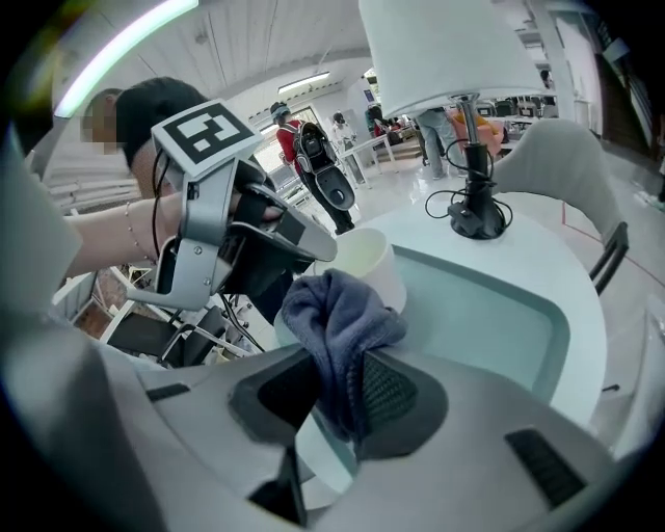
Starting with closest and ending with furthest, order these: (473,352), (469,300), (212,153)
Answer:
(212,153) → (473,352) → (469,300)

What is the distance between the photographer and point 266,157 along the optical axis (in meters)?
3.434

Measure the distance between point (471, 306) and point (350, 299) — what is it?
0.149 metres

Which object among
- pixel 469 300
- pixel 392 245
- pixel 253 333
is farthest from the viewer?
pixel 253 333

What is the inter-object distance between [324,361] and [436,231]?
0.273 m

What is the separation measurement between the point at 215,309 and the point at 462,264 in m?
1.519

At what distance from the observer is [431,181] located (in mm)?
1834

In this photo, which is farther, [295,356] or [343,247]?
[343,247]

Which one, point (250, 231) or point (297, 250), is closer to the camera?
point (250, 231)

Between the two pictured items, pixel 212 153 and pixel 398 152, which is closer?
pixel 212 153

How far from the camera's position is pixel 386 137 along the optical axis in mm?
2349

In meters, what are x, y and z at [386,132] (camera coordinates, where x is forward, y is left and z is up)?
(3.555, -1.392, 3.718)

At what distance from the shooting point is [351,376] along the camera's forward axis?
0.086 meters

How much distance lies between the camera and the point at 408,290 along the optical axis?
0.197m

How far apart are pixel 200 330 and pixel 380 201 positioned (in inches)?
93.10

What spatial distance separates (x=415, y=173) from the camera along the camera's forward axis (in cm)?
227.0

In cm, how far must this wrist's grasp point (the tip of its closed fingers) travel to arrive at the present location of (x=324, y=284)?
3.9

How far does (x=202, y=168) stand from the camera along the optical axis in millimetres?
70

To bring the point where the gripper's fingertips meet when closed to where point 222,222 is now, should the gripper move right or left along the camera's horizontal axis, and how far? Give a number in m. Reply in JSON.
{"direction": "left", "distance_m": 0.061}

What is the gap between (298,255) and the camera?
13.9cm

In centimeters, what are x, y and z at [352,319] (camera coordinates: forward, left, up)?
(9.5, -1.0, -3.5)

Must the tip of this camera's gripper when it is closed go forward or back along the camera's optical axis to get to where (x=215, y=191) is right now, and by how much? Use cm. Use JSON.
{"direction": "back", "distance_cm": 3.0}

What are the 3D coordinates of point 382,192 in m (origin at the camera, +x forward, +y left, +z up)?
(2.253, -0.714, 1.104)

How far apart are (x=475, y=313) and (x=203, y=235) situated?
0.249m

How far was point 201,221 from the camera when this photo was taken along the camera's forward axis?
7.5 centimetres

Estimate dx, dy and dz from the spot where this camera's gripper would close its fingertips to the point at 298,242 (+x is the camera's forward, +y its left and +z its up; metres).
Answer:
(0.022, 0.025, 0.071)

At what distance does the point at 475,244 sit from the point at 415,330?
163 millimetres
